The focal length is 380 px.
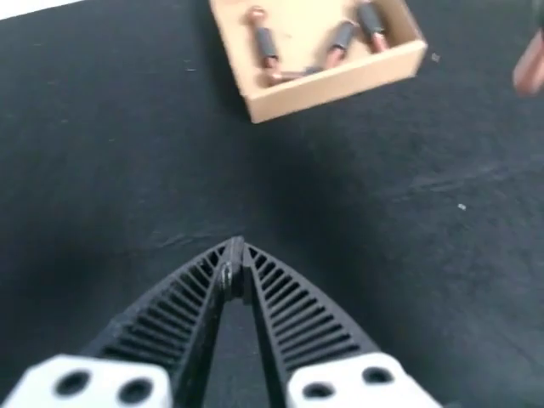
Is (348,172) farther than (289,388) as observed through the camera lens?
Yes

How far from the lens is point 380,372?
77 millimetres

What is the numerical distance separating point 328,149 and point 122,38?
0.23 meters

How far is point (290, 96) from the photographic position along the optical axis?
1.022ft

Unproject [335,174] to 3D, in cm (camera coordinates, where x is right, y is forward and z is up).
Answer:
(5.3, 31.9, 2.4)

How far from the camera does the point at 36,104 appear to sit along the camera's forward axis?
364mm

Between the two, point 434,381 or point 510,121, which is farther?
point 510,121

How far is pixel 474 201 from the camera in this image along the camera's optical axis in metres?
0.30

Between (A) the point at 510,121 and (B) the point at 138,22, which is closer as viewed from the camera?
(A) the point at 510,121

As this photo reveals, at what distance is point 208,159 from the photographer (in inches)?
13.07

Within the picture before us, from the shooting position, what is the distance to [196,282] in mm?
105

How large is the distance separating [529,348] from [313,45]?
294mm

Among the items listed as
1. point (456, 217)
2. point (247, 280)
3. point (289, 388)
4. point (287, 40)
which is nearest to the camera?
point (289, 388)

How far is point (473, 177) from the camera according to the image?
0.30 meters

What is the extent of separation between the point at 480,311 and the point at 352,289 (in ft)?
0.29

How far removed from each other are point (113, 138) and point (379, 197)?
0.24 meters

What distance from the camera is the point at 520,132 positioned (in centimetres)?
31.2

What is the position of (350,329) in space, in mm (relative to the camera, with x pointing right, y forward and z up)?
(18, 89, -29)

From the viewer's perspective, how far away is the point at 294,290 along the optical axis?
4.13 inches

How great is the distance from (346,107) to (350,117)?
1.0 cm

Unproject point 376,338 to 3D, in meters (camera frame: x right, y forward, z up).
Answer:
(0.075, 0.274, -0.096)

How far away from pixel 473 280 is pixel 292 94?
0.20 metres

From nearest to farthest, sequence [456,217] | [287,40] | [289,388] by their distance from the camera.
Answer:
[289,388] → [456,217] → [287,40]
